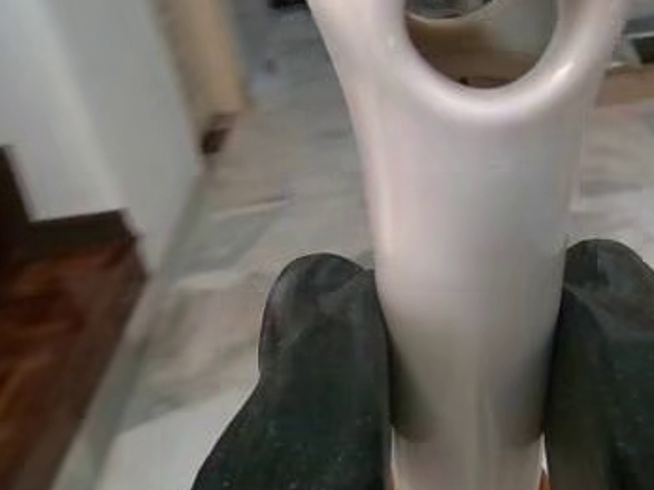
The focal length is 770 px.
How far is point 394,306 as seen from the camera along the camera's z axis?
81 millimetres

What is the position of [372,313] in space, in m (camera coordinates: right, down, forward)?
(0.005, 0.007, 0.081)

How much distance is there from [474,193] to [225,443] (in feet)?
0.106

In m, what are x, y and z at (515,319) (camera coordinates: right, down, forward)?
(0.020, 0.008, 0.079)

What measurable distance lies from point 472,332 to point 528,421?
0.020 metres

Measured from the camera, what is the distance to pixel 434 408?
0.086m

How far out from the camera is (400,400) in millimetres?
88

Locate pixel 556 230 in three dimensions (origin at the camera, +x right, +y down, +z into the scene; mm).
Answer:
(23, -1, 76)

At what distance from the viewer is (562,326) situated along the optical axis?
8.7 centimetres

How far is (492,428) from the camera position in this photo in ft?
0.289

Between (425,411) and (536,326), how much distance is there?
0.016 meters

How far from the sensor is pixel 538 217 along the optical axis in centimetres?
7.3

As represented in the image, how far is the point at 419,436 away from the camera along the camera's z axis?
0.292 ft

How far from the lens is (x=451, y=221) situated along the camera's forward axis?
0.071 metres

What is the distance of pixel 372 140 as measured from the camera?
7.1 cm
